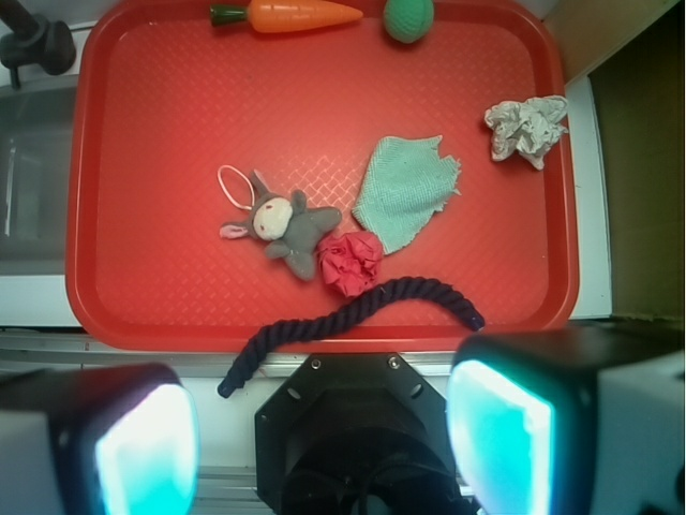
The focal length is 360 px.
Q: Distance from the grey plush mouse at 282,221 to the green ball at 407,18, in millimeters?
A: about 199 millimeters
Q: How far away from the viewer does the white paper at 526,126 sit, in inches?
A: about 10.2 inches
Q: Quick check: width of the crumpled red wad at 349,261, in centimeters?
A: about 4.5 centimeters
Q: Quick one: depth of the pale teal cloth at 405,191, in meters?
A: about 0.271 meters
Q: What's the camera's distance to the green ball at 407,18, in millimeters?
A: about 280 millimeters
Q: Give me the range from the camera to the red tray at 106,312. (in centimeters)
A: about 28.1 centimeters
